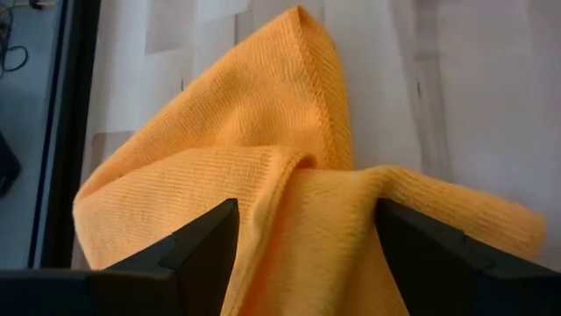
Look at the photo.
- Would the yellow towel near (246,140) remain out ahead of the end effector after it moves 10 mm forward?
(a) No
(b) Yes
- (b) Yes
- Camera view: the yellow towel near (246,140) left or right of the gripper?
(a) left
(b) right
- (a) left
